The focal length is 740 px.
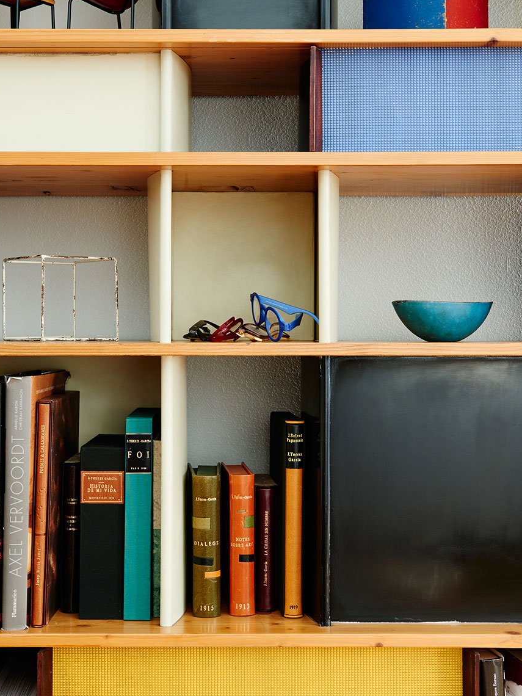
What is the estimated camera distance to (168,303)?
4.19 feet

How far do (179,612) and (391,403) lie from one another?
1.75ft

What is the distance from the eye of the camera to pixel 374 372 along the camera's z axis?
1299 mm

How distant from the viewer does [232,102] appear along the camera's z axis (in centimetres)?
162

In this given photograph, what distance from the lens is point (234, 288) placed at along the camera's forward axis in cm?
160

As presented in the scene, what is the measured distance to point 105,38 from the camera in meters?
1.23

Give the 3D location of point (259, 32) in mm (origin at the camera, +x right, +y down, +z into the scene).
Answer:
(-3, -538, 1249)

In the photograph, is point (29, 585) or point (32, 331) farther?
point (32, 331)

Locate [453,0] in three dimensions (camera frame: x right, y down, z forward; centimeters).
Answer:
(34, -62, 131)

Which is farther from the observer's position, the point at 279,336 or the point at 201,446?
the point at 201,446

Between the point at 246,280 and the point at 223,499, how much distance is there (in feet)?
1.59

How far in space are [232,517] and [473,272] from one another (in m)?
0.77

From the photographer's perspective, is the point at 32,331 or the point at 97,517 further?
the point at 32,331

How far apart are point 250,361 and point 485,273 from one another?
1.82ft

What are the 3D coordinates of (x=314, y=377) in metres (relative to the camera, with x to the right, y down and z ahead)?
(0.10, 0.05, 1.36)

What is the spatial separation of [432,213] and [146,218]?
0.63 meters

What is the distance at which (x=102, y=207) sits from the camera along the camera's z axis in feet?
5.27

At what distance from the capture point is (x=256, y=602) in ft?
4.48

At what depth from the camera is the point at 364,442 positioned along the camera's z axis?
1300 mm

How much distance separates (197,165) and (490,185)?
61cm

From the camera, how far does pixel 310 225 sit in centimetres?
160
